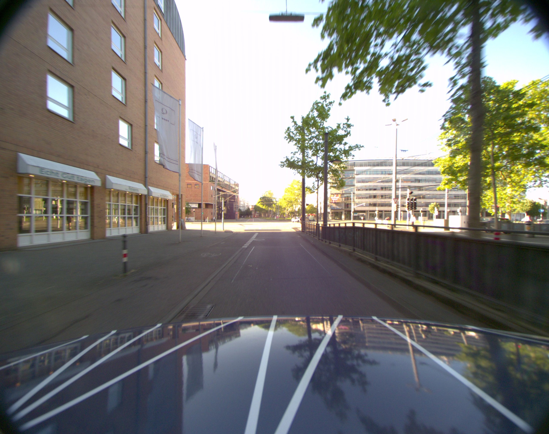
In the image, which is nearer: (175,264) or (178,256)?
(175,264)

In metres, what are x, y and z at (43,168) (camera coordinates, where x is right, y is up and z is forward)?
(-9.61, 2.08, 7.97)

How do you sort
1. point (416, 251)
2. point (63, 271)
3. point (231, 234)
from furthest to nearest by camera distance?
point (231, 234) > point (63, 271) > point (416, 251)

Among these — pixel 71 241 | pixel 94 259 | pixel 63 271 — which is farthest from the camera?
pixel 71 241

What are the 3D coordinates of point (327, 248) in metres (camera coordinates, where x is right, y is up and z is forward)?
(2.42, -1.36, 8.95)

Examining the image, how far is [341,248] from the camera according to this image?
24.4ft

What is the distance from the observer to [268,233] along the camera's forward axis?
1876 cm

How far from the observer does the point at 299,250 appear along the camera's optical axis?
9.59m

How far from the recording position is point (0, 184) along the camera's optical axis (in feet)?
22.7

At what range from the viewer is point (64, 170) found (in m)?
8.88

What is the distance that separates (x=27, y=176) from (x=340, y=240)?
12.3m

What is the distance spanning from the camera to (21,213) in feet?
25.3

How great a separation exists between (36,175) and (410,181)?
314 feet

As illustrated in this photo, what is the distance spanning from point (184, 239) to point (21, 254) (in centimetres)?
659

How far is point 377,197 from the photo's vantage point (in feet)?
257

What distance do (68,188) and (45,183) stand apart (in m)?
1.09

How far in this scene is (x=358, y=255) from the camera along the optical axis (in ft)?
19.1

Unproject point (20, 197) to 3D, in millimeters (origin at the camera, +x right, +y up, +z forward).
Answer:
(-10118, 845, 7640)

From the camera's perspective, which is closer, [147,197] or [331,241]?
[331,241]

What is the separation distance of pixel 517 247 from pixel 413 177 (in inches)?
3241

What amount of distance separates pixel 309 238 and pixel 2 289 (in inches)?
475

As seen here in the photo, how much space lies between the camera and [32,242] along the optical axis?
8062 millimetres

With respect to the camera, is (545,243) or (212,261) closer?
(212,261)
